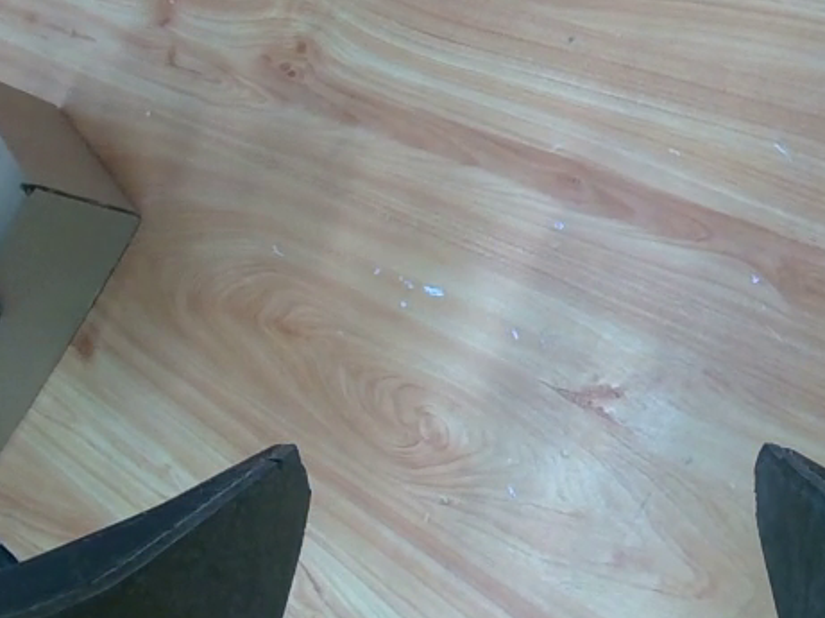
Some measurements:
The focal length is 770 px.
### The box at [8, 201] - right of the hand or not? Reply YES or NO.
NO

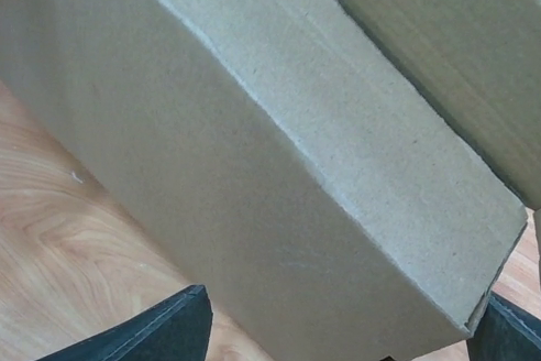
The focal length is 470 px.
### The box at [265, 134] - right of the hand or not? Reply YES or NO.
NO

